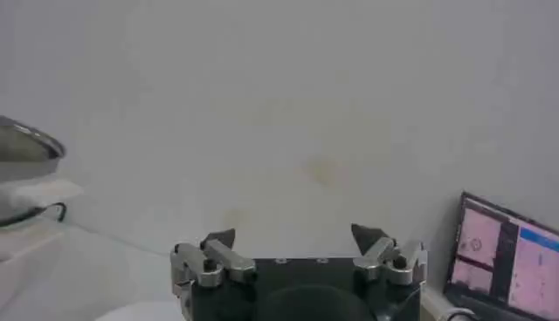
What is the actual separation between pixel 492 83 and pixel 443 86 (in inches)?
5.19

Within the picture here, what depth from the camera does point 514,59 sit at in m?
0.701

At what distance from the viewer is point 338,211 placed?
701 mm

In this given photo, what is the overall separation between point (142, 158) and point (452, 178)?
2.490ft

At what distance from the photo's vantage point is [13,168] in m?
0.301

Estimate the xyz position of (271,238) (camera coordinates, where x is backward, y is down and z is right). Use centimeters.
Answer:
(-69.1, 17.9, -2.5)

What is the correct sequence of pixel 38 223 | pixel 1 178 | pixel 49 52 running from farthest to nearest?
pixel 49 52 → pixel 38 223 → pixel 1 178

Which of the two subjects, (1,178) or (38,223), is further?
(38,223)

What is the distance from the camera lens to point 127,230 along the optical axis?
25.74 inches

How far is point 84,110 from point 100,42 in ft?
0.505

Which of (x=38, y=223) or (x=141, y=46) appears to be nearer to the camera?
(x=38, y=223)

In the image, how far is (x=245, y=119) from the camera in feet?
2.146

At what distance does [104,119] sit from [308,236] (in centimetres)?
54.6

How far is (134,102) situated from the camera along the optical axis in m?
0.635

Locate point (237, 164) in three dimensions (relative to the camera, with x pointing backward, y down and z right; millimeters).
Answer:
(-664, -1, -103)

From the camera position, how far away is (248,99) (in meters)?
0.650

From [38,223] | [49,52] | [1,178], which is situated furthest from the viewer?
[49,52]

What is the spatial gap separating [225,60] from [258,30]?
0.099 m

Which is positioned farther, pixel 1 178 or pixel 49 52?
pixel 49 52

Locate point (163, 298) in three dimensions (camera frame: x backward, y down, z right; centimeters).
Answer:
(-51.8, 24.6, -21.6)

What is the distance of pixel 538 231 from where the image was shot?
0.752 metres

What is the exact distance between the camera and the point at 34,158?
43.3 cm

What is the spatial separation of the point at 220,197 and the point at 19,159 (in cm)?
36.1
